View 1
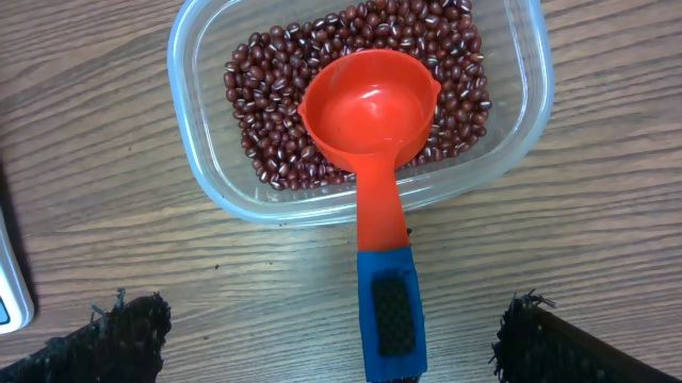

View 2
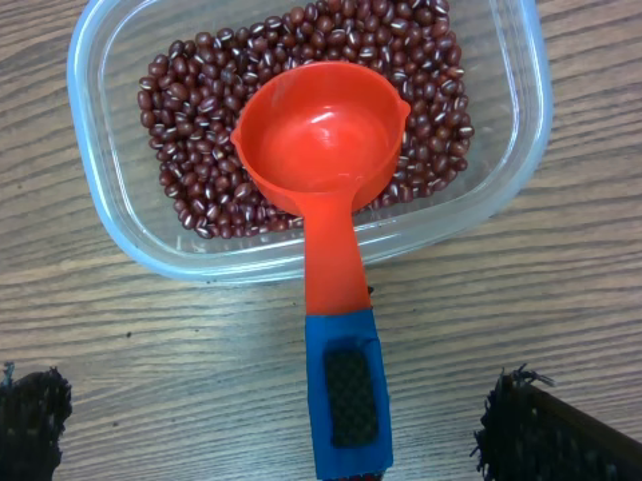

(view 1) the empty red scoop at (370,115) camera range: 18.4cm
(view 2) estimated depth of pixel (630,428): 22.3cm
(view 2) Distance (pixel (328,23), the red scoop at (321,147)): 5.3cm
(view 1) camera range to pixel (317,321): 22.9cm
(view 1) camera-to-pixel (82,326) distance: 25.0cm
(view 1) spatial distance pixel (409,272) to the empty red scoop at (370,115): 9.0cm
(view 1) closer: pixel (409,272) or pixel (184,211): pixel (409,272)
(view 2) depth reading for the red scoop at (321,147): 17.8cm
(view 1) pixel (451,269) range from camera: 21.7cm
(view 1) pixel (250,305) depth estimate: 23.4cm
